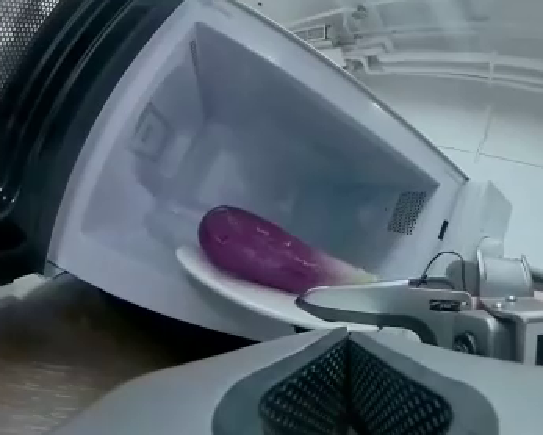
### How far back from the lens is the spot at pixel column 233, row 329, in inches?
Close to 7 in.

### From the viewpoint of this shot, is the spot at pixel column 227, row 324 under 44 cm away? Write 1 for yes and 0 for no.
1

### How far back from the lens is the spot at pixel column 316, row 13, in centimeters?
The depth is 248 cm.

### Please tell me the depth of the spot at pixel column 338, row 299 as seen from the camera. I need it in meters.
Its depth is about 0.14 m.

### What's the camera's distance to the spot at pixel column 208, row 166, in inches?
17 in from the camera.

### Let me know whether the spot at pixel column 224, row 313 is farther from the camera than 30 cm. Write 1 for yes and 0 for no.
0

